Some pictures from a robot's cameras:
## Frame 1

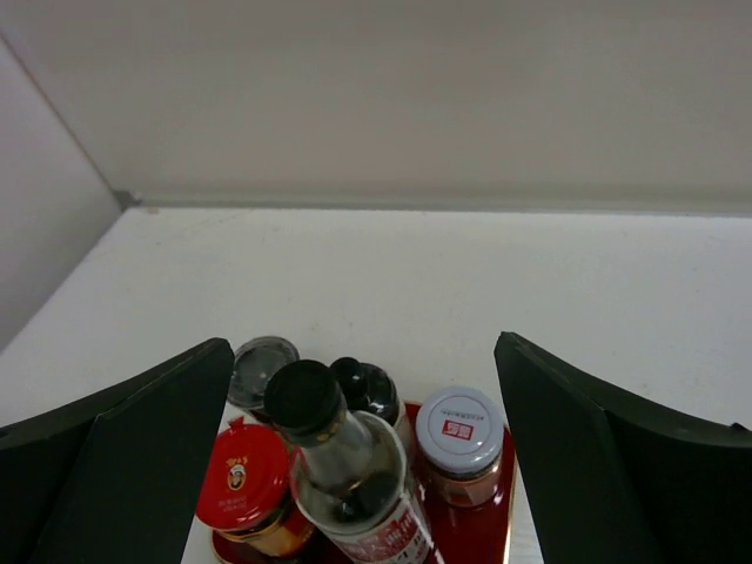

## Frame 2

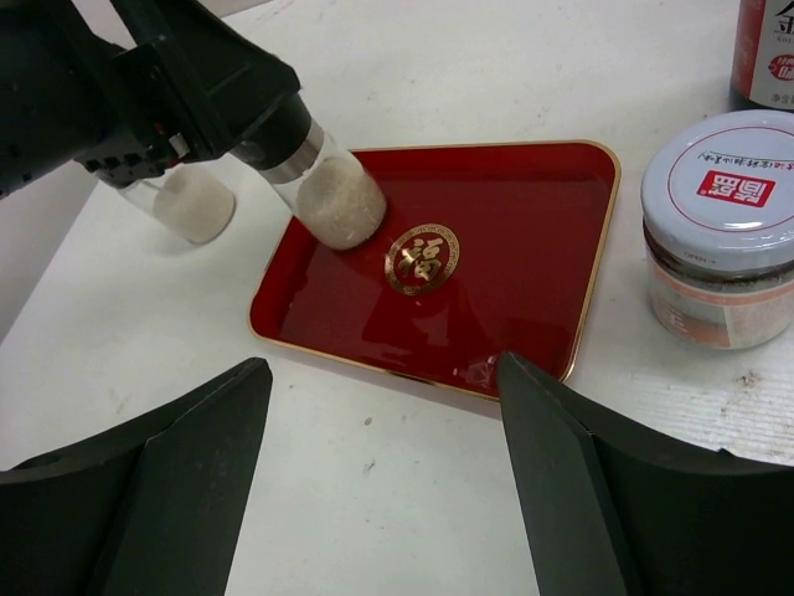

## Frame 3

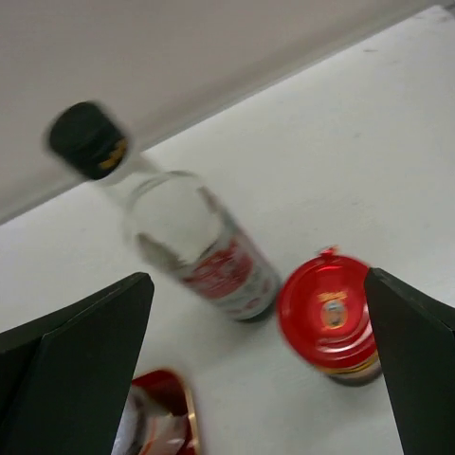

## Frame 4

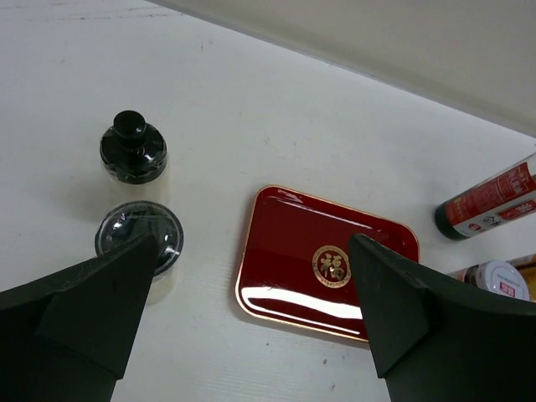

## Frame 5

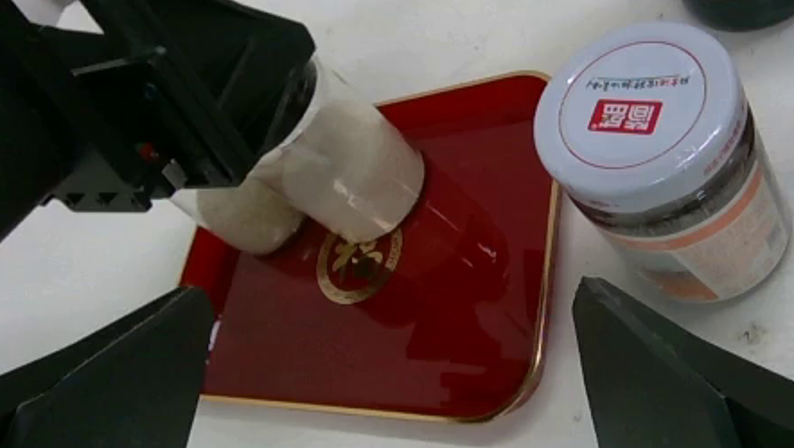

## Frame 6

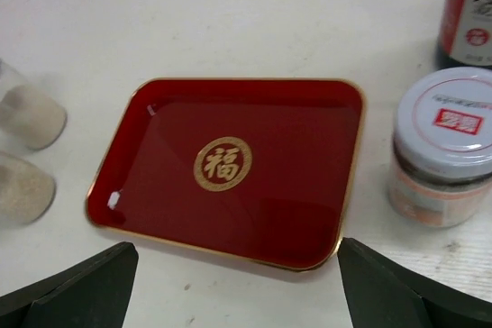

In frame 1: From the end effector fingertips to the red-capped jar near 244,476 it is 18.5 cm.
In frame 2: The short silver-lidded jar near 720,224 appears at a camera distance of 16.2 cm.
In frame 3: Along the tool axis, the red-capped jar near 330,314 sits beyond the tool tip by 1.6 cm.
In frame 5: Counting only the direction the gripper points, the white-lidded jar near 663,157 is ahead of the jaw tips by 5.3 cm.
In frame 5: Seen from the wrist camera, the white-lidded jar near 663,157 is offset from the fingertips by 7.4 cm right.
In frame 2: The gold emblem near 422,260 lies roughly 19.1 cm from the fingertips.
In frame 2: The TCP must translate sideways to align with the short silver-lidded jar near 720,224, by 11.3 cm right.
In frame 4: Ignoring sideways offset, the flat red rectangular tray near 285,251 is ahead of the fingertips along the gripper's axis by 13.4 cm.
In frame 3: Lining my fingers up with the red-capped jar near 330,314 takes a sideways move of 3.9 cm right.
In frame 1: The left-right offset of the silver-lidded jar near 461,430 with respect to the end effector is 6.3 cm right.
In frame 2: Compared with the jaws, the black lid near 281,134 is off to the left.
